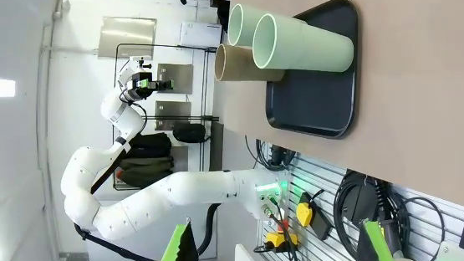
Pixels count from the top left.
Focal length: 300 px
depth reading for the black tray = 0.617 meters
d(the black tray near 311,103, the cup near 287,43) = 0.212 meters
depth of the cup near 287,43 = 0.424 meters
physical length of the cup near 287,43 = 0.171 meters
